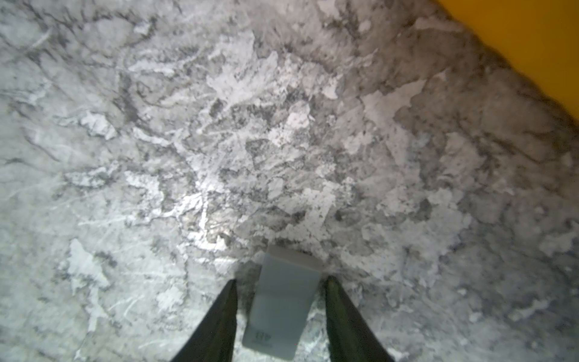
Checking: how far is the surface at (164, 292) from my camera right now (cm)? Looks like 10.1 centimetres.
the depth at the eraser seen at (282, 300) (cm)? Its depth is about 8.7 centimetres.
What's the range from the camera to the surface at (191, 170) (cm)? I'd say 9.2 centimetres.
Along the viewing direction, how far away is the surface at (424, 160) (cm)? I'd estimate 8.9 centimetres.
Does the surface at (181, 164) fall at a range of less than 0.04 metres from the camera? No.
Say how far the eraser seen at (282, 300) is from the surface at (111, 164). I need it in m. Looks like 0.096 metres.
